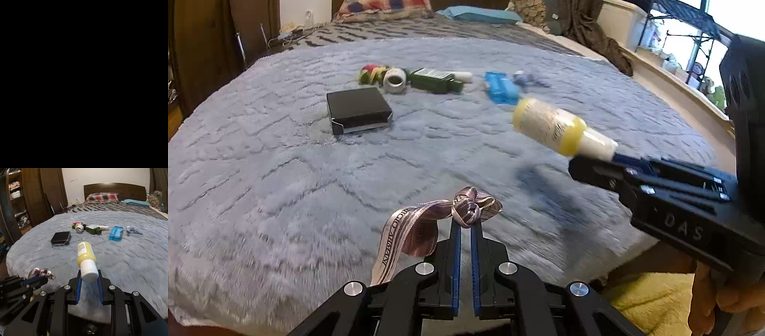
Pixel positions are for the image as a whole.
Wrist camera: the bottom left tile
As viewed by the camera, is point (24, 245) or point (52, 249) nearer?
point (52, 249)

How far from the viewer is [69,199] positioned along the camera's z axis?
1833 mm

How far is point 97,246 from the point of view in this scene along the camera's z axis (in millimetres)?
254

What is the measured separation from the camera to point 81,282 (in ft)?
0.318

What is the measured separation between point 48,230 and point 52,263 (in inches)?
13.42

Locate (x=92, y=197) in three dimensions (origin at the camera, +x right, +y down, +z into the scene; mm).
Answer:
(147, -1076, 1294)

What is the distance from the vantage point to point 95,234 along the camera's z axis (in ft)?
1.059

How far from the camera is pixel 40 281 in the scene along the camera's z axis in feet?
0.429

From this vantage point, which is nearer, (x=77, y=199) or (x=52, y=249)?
(x=52, y=249)

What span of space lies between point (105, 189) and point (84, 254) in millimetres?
1914

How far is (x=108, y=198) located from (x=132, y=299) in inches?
62.32

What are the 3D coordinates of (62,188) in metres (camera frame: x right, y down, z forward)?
(-0.613, -1.688, 1.582)

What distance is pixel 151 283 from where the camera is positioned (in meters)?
0.117

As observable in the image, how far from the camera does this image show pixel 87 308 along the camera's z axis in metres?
0.132

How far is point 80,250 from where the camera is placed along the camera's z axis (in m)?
0.133

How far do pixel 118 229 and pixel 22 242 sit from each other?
0.582m

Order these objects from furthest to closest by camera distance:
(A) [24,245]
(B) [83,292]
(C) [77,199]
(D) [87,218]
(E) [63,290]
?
(C) [77,199]
(D) [87,218]
(A) [24,245]
(B) [83,292]
(E) [63,290]
